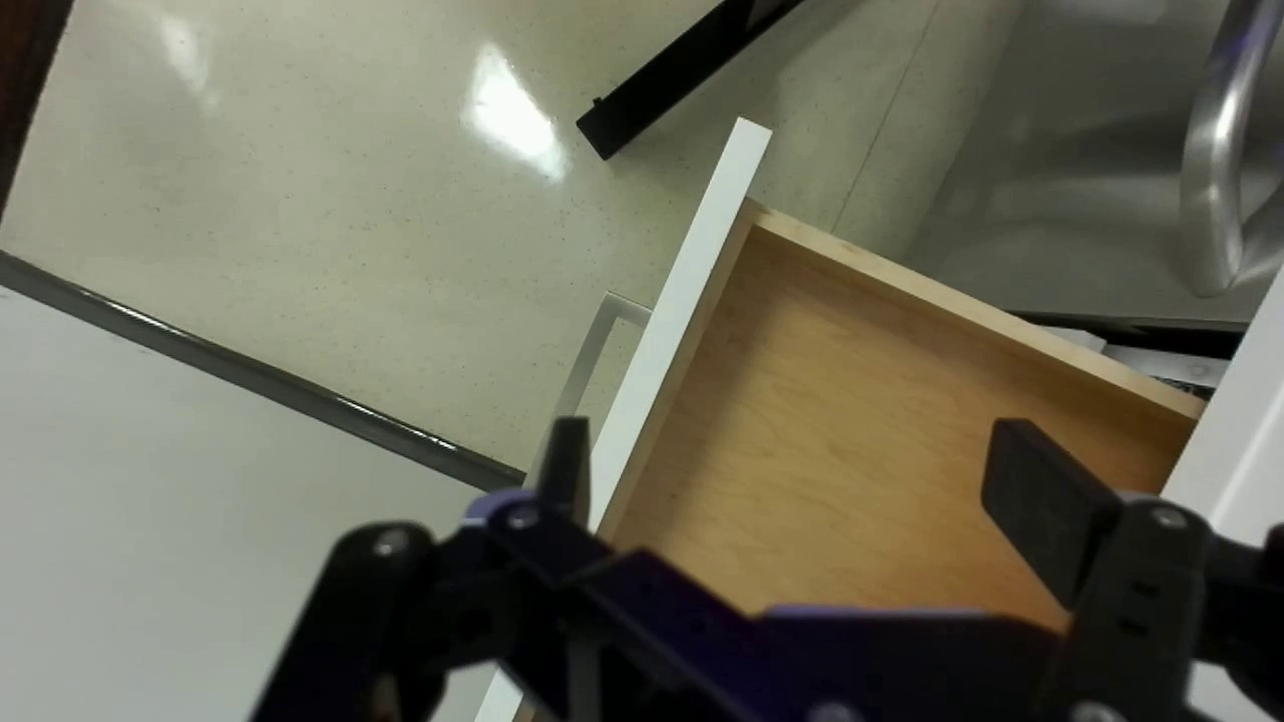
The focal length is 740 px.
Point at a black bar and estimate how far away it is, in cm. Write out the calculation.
Location: (661, 90)
Endpoints: (672, 42), (704, 81)
Span in the image = √((704 - 672)² + (81 - 42)²) = 50 px
Real span ≈ 7.2 cm
Depth = focal length · real span / span in the image = 740 · 7.2 / 50 = 106.6 cm
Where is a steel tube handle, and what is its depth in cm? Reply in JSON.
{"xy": [1218, 171], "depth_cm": 41.7}
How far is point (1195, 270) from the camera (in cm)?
43.5
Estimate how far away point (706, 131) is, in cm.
121.9
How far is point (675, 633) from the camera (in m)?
0.084
